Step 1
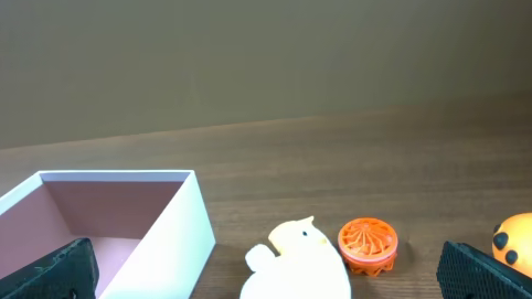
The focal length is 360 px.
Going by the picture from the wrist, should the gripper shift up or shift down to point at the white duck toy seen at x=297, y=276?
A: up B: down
B: down
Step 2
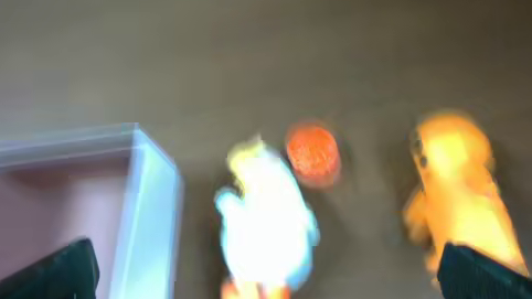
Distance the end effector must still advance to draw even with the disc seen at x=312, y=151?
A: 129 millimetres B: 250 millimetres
B: 250 millimetres
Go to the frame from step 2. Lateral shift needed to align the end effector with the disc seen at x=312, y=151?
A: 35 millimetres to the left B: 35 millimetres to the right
B: 35 millimetres to the right
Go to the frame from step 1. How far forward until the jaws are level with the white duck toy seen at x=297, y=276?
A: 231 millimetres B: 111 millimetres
B: 111 millimetres
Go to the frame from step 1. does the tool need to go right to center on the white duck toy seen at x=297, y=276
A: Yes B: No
A: Yes
